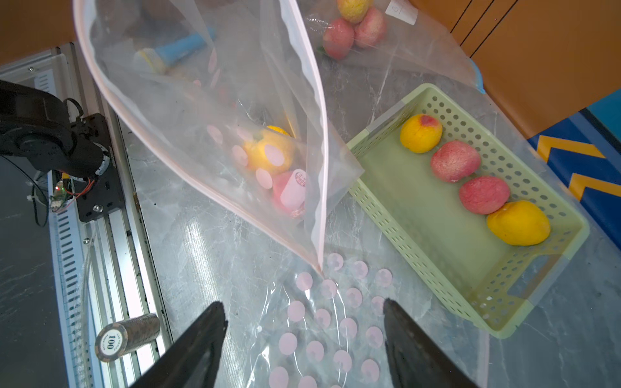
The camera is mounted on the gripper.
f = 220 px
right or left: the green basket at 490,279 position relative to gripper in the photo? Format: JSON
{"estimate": "right"}

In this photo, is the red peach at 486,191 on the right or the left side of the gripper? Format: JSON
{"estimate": "right"}

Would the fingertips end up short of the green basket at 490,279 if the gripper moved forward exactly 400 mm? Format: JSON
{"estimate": false}

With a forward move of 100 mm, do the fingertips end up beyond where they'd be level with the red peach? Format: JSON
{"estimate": false}

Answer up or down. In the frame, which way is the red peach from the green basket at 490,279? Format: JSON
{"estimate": "up"}

